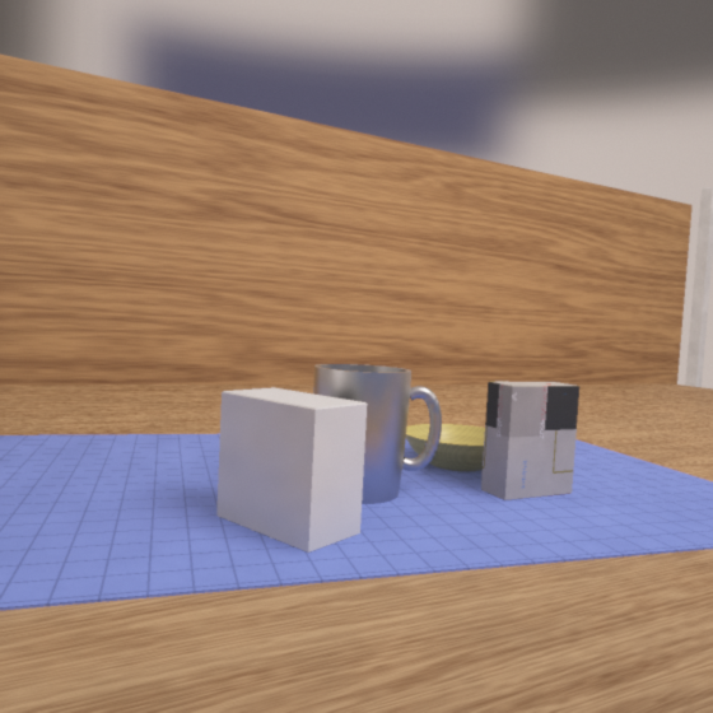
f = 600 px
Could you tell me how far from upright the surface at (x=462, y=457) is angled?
38 deg
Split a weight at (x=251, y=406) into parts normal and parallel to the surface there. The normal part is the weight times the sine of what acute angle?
0 deg
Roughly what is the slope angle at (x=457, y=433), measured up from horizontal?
59 deg
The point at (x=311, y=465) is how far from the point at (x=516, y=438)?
20.1 cm
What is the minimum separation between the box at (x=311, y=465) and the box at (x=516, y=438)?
14.8 cm
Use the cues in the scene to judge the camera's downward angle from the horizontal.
3 deg
